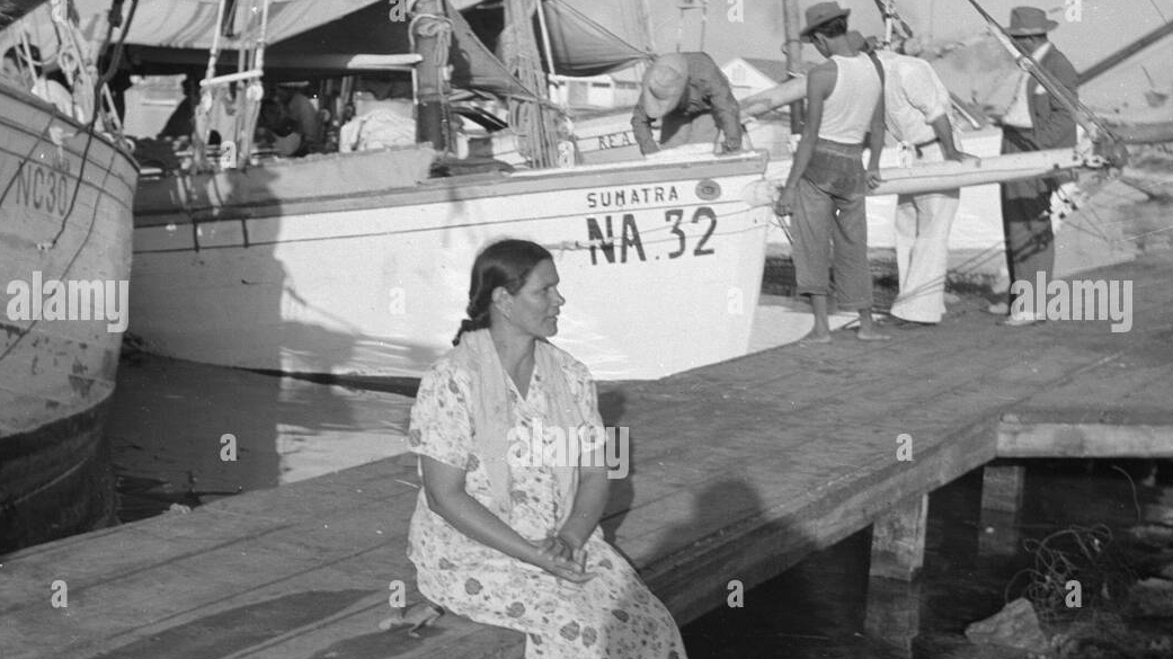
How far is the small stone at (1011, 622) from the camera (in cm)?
733.6
